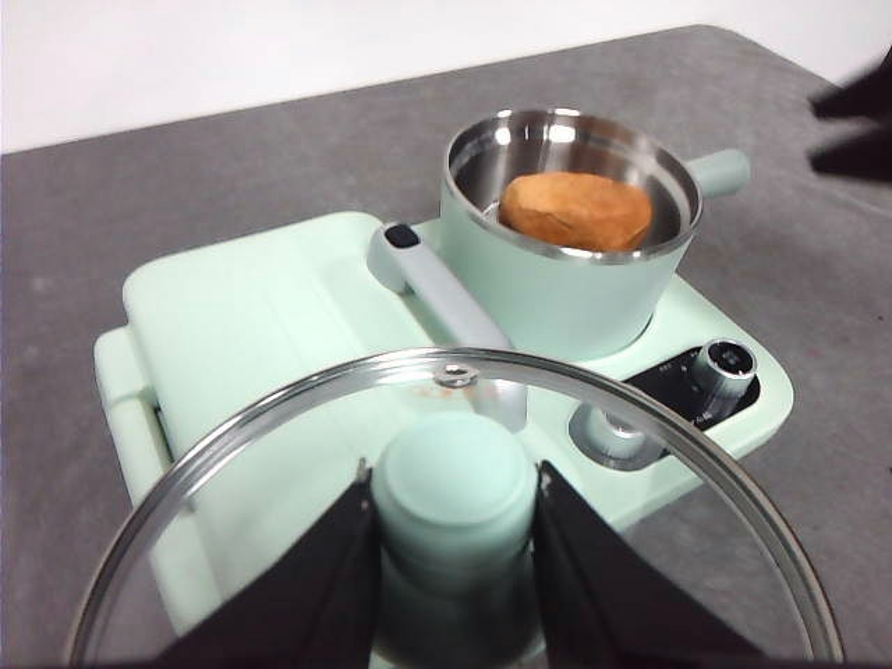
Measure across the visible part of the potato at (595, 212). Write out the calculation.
Physical span ≈ 9.2 cm
Edge pixels: (499, 200), (651, 219)
Apparent span = √((651 − 499)² + (219 − 200)²) = 153 px
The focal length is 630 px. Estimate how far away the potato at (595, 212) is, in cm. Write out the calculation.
Depth = focal length × physical span / apparent span = 630 × 9.2 / 153 = 37.9 cm
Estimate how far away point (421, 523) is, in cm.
10.2
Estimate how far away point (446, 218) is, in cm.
38.2
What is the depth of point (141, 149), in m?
0.604
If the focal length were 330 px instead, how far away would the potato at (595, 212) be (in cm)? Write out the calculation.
Depth = focal length × physical span / apparent span = 330 × 9.2 / 153 = 19.8 cm
